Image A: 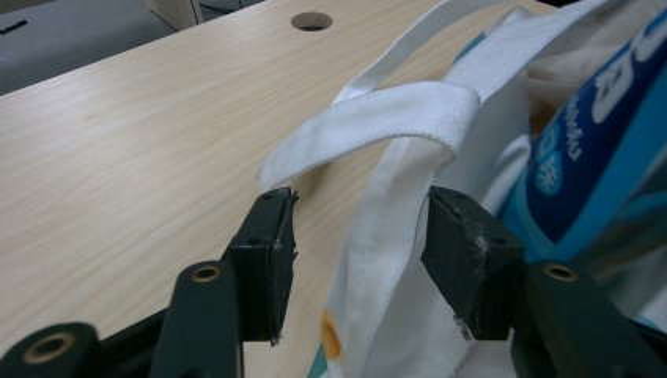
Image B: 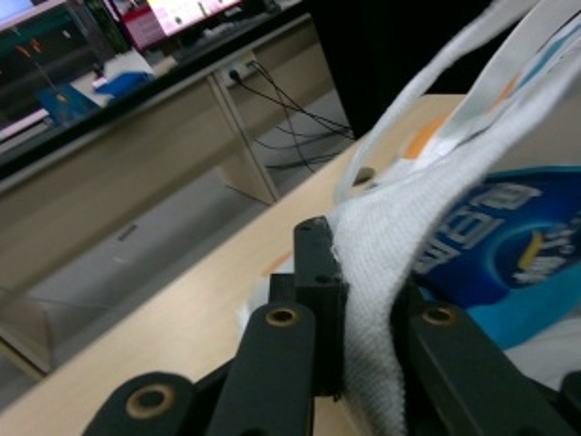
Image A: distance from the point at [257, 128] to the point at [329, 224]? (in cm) distance from the point at [257, 128] to the point at [329, 224] is roughly 11.3 centimeters
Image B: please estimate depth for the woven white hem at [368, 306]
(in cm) Measured from the camera, the woven white hem at [368, 306] is 7.9 centimeters away.
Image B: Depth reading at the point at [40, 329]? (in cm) Looking through the camera, the point at [40, 329] is about 185.6 centimeters away.
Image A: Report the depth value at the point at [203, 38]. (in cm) The range from the camera to the point at [203, 38] is 38.0 centimeters.
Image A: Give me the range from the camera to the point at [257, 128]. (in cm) The z-distance from the camera to the point at [257, 128] is 28.7 centimeters.
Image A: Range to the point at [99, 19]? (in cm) The depth of the point at [99, 19] is 186.7 centimeters.
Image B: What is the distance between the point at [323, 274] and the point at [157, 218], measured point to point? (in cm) The segment joining the point at [323, 274] and the point at [157, 218] has a length of 259.4 centimeters.
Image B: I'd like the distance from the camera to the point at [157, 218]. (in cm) The camera sees the point at [157, 218] at a depth of 254.4 centimeters.
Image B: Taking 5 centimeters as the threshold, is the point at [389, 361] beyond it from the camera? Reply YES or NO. YES
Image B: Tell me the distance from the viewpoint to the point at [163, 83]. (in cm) Relative to the camera, the point at [163, 83] sits at a depth of 153.7 centimeters.
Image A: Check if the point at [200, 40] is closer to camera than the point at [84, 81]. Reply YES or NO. NO
